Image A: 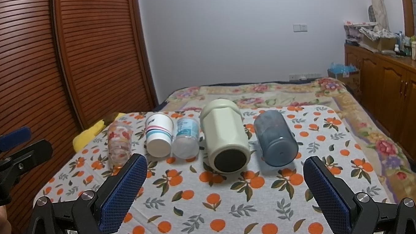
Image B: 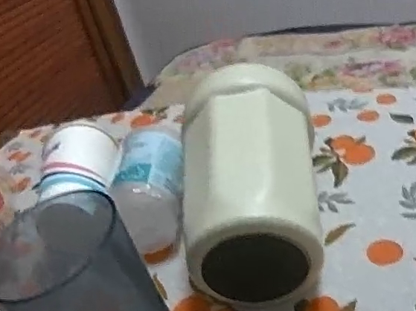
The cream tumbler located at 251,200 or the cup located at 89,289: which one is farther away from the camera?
The cream tumbler

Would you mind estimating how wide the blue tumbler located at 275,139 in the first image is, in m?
0.059 metres

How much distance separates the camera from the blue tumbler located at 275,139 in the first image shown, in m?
0.299 metres

